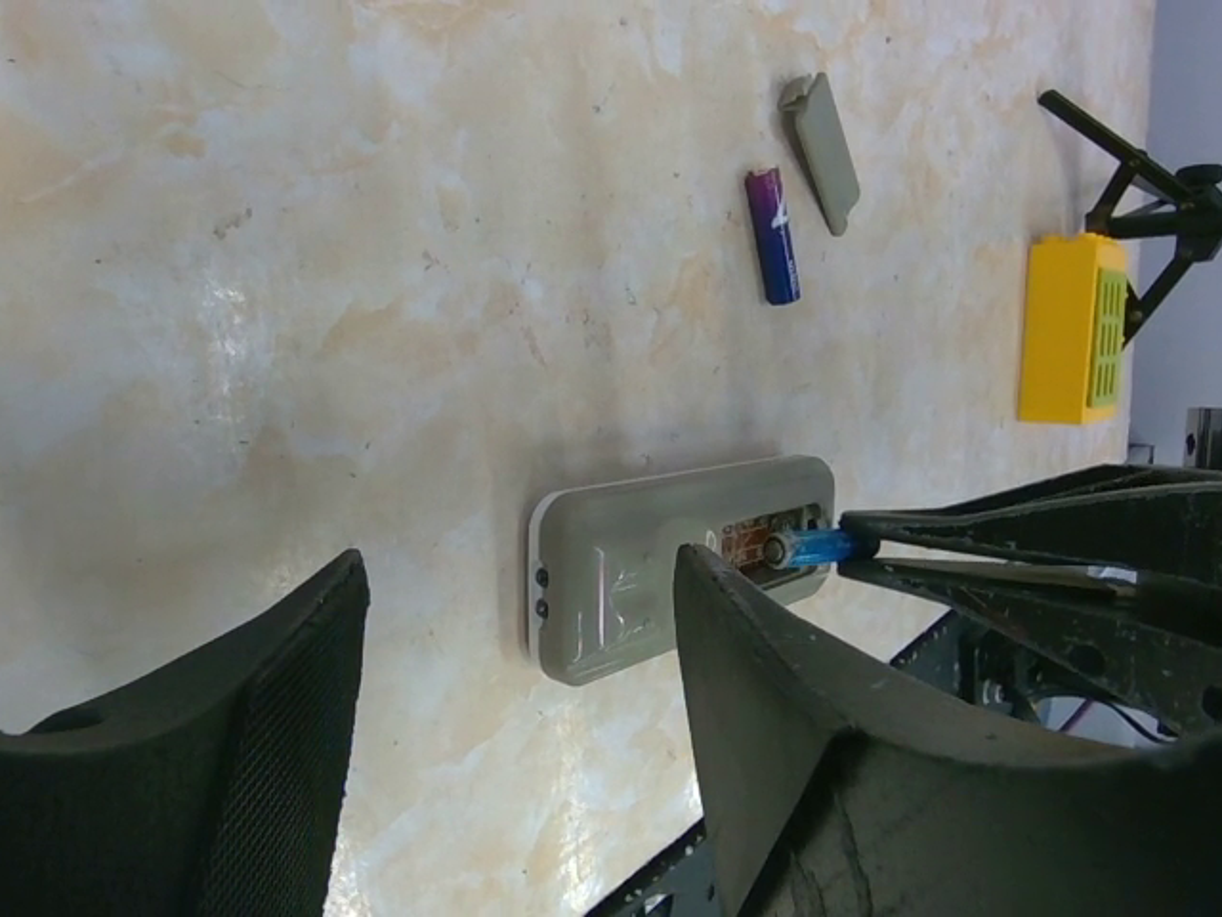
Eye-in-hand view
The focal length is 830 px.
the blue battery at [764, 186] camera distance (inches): 10.1
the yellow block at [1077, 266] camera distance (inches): 17.0
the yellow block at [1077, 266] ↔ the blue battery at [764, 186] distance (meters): 0.280
